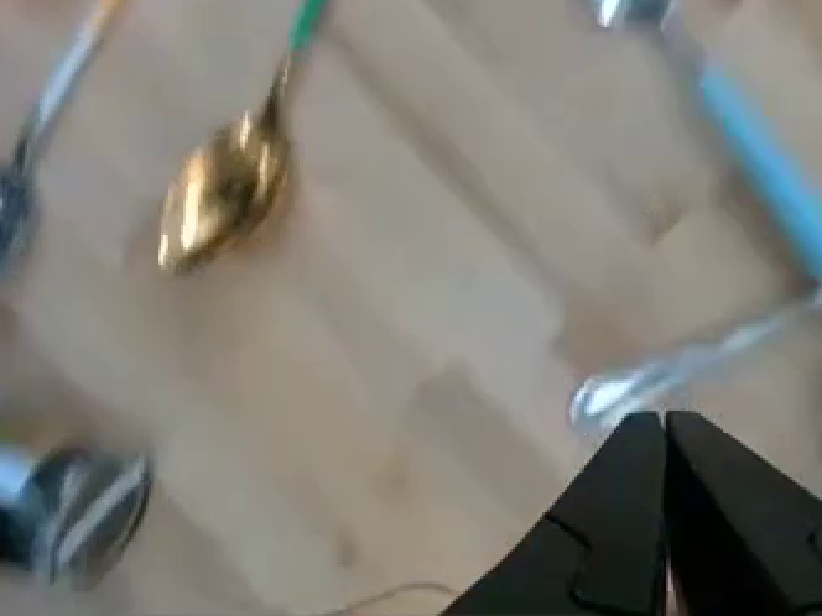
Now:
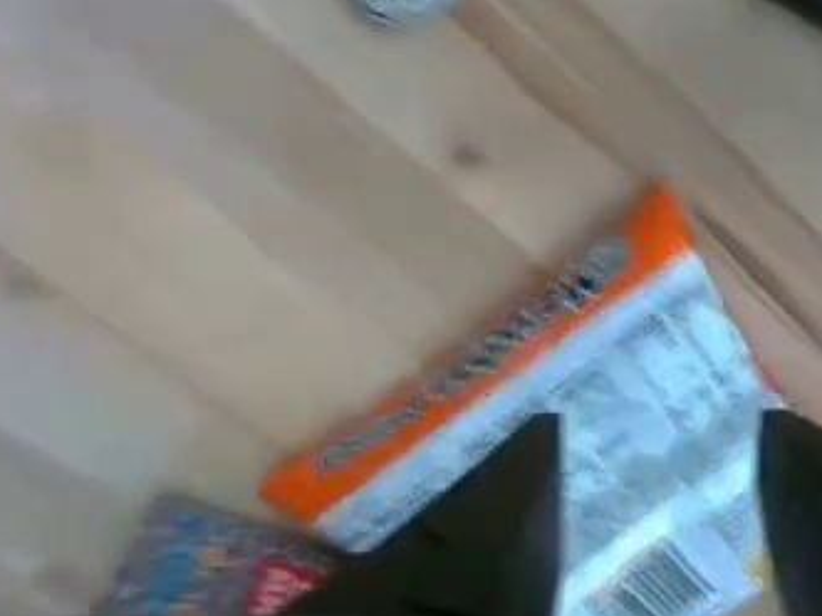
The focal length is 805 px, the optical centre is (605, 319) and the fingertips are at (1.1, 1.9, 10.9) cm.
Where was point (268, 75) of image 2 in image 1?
[517, 456]
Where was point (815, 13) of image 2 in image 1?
out of view
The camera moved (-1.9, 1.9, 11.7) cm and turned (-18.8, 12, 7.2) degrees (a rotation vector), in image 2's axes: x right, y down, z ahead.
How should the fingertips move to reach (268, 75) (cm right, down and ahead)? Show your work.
In image 1: (517, 456)
Lens distortion: small
Corrected for the turn = (517, 456) rotated by (18.8, -12, -7.2) degrees = (341, 211)
Disparity in y = 211 − 75 = 136 px
Pixels from centre = 211 − 319 = -108 px
Depth = (focal length × move down − pixels from centre × move ahead) / disparity = (805 × 1.9 − (-108) × 11.7) / 136 = (1529.5 − (-1263.6)) / 136 = 2793.1 / 136 = 20.5 cm
Right of the camera = (x − centre x) × depth / focal length = (268 − 605) × 20.5 / 805 = -8.6 cm
Down from the camera = (y − centre y) × depth / focal length = (75 − 319) × 20.5 / 805 = -6.2 cm
Offset = (right, down, depth) − fingertips = (-8.6, -6.2, 20.5) − (1.1, 1.9, 10.9) = (-9.7, -8.1, 9.6) cm
Is that point where the fingertips would close? no
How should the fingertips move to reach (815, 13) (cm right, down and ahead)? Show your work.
In image 1: out of view, so can't triangulate
Estimated depth ≈ 18.4 cm
Right of the camera = (x − centre x) × depth / focal length = (815 − 605) × 18.4 / 805 = 4.8 cm
Down from the camera = (y − centre y) × depth / focal length = (13 − 319) × 18.4 / 805 = -7.0 cm
Offset = (right, down, depth) − fingertips = (4.8, -7.0, 18.4) − (1.1, 1.9, 10.9) = (3.7, -8.9, 7.5) cm
Is that point where the fingertips would close? no
